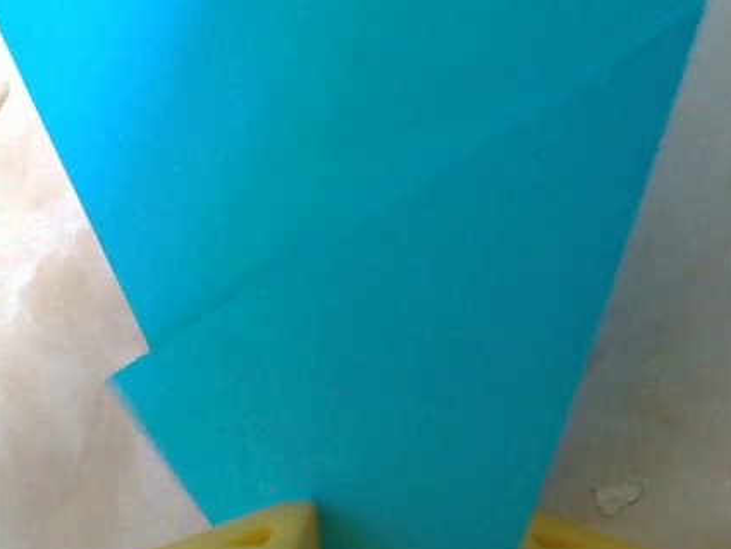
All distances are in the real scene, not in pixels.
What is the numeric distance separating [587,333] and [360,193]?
0.04m

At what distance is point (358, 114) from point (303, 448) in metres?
0.06

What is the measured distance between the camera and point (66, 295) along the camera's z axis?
0.500ft

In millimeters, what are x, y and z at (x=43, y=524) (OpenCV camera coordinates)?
(-78, 61, 166)

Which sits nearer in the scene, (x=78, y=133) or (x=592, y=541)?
(x=592, y=541)

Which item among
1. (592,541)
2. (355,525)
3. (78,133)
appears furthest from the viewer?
(78,133)

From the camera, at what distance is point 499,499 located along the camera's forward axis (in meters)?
0.09

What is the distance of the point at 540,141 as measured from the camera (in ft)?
0.29

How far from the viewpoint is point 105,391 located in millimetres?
148

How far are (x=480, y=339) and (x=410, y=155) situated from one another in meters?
0.03

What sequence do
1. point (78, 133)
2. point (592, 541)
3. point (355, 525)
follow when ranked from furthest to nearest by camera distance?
point (78, 133) > point (355, 525) > point (592, 541)

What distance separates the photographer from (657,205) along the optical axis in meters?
0.09

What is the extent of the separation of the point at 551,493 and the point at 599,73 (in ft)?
0.19

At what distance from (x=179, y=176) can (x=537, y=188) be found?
6.8 centimetres

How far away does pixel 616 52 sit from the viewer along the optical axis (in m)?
0.08

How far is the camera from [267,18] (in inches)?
4.33

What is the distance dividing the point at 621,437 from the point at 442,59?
0.06 meters

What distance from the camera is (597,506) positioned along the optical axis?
0.09 meters

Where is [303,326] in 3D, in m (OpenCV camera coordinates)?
(-0.010, 0.009, 0.112)

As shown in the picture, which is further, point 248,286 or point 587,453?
point 248,286

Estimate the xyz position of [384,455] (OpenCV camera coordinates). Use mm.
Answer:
(3, 27, 101)

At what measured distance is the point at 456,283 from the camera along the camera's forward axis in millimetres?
96
